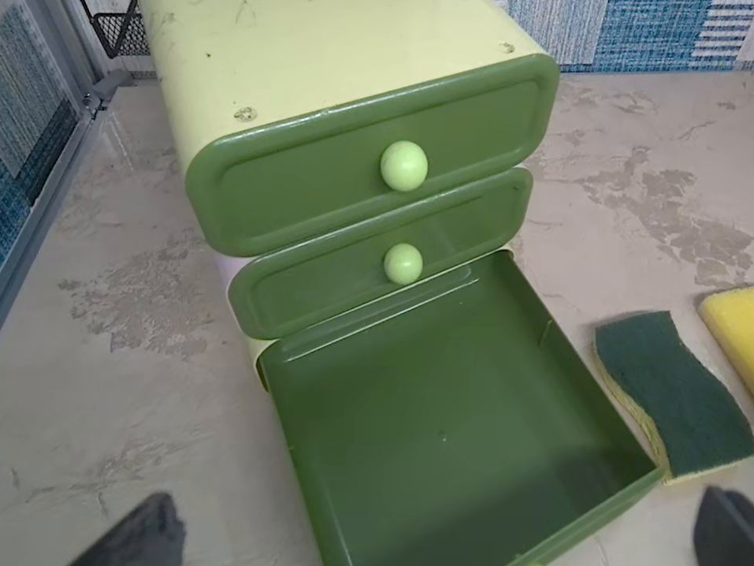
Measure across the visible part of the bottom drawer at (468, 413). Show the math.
Physical size ≈ 20.9 cm
Edge pixels: (311, 520), (571, 344)
Size in the image = √((571 − 311)² + (520 − 344)²) = 314 px
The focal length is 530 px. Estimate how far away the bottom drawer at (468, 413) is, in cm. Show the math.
Distance from the camera = focal length × physical size ÷ size in the image = 530 × 20.9 ÷ 314 = 35.3 cm
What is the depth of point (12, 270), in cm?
45.5
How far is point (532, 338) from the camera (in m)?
0.42
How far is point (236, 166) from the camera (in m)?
0.25
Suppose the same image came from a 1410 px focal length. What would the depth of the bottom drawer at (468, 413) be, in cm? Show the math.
Distance from the camera = focal length × physical size ÷ size in the image = 1410 × 20.9 ÷ 314 = 93.9 cm
